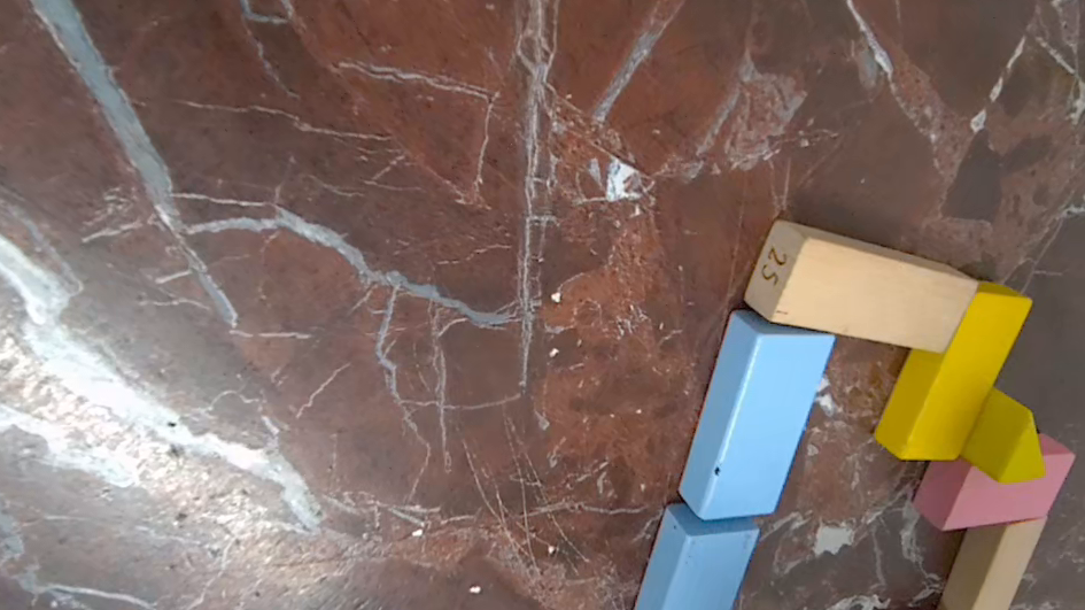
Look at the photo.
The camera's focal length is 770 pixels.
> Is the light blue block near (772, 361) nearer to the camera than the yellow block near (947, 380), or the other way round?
light blue block
